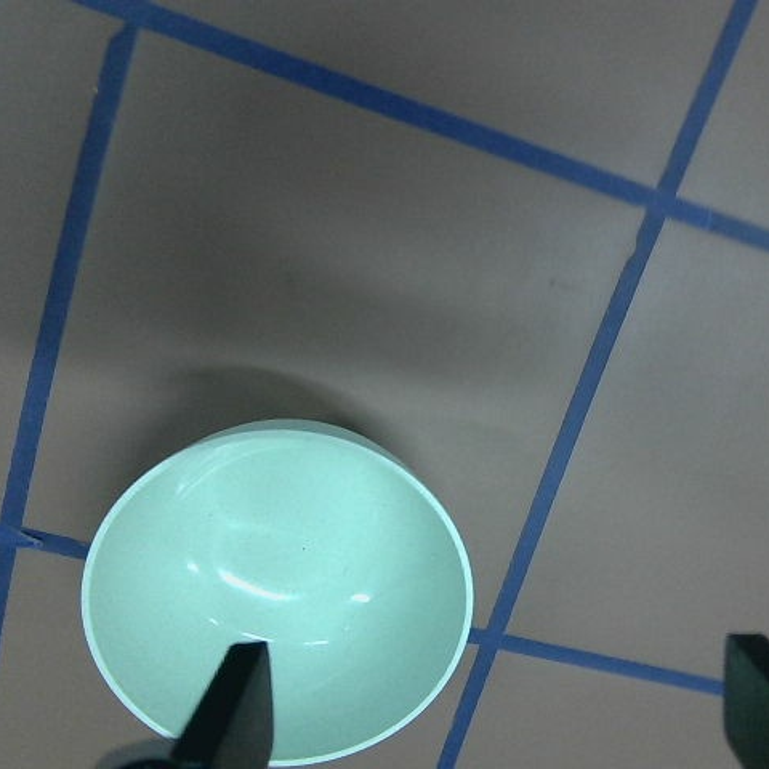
Please say if the green bowl at x=287, y=535 is on the left or right of the tool. Format: JSON
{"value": "left"}
would 5.1in of forward travel leave the gripper short of the green bowl at x=287, y=535
Format: JSON
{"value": true}
